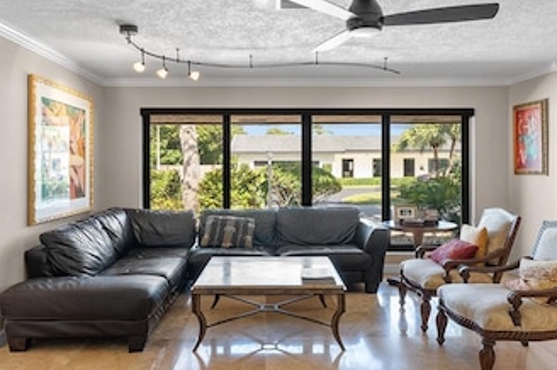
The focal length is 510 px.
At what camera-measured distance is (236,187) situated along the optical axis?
267 inches

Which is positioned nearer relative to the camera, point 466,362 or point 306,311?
point 466,362

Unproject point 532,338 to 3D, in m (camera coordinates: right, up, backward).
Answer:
(1.60, -0.97, -3.25)

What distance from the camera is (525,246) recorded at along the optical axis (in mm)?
6254

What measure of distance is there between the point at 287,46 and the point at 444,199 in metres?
3.38

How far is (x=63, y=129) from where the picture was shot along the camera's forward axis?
201 inches

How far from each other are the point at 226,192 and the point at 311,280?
3139mm

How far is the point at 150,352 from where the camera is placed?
3.78 meters

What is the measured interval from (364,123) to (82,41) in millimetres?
3717

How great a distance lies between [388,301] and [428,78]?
9.87ft

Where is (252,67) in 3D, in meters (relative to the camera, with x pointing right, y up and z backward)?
(-0.30, 1.33, -5.66)

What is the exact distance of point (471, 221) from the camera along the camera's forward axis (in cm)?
676

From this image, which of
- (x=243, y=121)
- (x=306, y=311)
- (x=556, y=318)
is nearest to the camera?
(x=556, y=318)

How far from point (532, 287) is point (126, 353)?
2.88 meters

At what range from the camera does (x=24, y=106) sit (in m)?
4.37

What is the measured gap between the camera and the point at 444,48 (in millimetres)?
4936

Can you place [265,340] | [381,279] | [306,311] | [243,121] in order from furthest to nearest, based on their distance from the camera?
[243,121], [381,279], [306,311], [265,340]

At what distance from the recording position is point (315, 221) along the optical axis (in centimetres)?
618

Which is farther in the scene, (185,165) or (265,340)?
(185,165)

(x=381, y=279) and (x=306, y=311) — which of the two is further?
(x=381, y=279)

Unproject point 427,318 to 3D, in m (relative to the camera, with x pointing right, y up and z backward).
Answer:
(1.21, -1.09, -4.19)

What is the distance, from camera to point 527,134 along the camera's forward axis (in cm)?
624

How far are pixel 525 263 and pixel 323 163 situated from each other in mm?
3481
